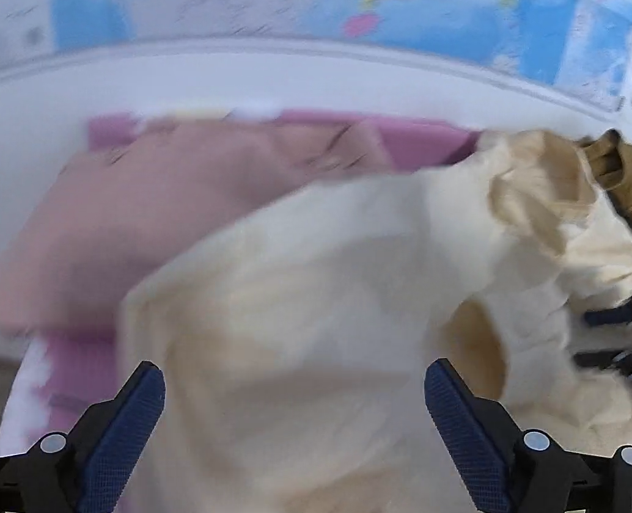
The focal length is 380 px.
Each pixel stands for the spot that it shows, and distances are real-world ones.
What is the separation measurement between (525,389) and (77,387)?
1.002 feet

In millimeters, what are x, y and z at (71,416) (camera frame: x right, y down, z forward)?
(-166, 109, 202)

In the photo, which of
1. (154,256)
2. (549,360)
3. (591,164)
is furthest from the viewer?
(591,164)

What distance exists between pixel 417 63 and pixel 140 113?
319 mm

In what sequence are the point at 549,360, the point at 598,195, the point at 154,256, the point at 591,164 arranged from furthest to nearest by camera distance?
the point at 591,164 > the point at 598,195 > the point at 154,256 > the point at 549,360

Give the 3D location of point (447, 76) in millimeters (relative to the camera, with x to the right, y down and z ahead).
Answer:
(151, -204, 378)

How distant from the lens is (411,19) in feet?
1.08

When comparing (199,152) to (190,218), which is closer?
(190,218)

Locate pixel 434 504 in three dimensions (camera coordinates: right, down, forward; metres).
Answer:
(0.076, 0.152, 0.189)

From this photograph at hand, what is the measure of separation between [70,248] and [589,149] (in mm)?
617

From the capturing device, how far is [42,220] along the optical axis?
29.0 centimetres

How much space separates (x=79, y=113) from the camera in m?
0.37

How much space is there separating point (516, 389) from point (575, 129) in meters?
0.41

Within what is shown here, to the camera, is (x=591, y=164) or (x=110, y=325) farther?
(x=591, y=164)

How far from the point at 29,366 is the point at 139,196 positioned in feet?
0.58

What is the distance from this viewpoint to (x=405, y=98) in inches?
15.68

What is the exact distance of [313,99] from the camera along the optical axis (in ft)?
1.30

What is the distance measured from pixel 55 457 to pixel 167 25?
397 mm

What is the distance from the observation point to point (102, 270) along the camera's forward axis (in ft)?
0.86

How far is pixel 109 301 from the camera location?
0.809 ft

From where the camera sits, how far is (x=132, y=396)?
0.280ft

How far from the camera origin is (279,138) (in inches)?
15.32

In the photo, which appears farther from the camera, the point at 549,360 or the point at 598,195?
the point at 598,195
